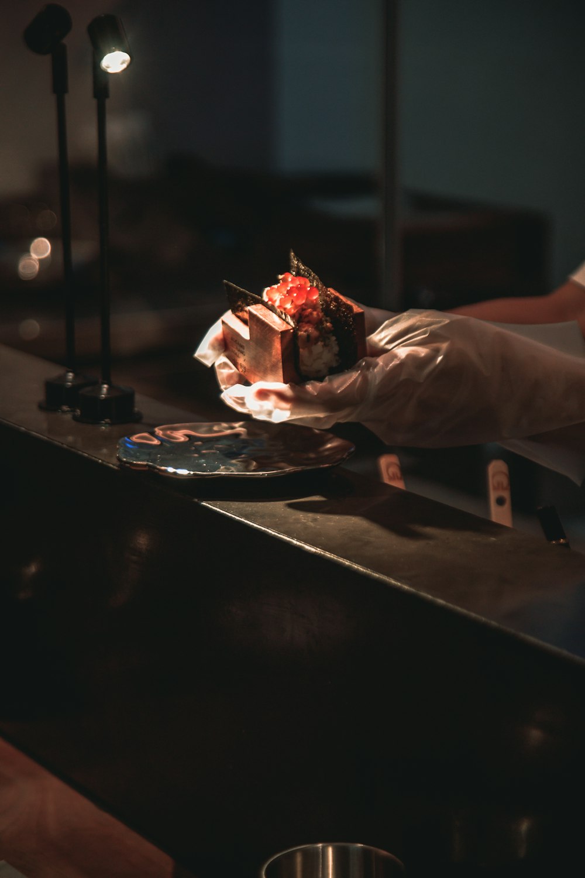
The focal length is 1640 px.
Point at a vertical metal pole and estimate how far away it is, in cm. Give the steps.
Location: (102, 220)
Endpoints: (94, 54), (107, 384)
Apparent span = √((107 - 94)² + (384 - 54)²) = 330 px
True span ≈ 30.8 cm
Distance from the camera = focal length × true span / apparent span = 1640 × 30.8 / 330 = 153.1 cm
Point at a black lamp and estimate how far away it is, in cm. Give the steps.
Location: (105, 394)
Endpoints: (105, 15), (105, 422)
Apparent span = 422 - 15 = 407 px
True span ≈ 37.9 cm
Distance from the camera = focal length × true span / apparent span = 1640 × 37.9 / 407 = 152.7 cm
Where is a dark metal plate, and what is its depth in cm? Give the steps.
Location: (231, 449)
Endpoints: (117, 450), (354, 449)
Apparent span = √((354 - 117)² + (450 - 449)²) = 237 px
True span ≈ 19.8 cm
Distance from the camera = focal length × true span / apparent span = 1640 × 19.8 / 237 = 137.0 cm
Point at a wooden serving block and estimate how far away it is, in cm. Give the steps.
Location: (261, 346)
Endpoints: (230, 312), (295, 383)
Apparent span = √((295 - 230)² + (383 - 312)²) = 96 px
True span ≈ 7.7 cm
Distance from the camera = focal length × true span / apparent span = 1640 × 7.7 / 96 = 131.5 cm
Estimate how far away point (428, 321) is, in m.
1.328
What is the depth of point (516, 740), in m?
1.120
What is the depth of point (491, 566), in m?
1.198
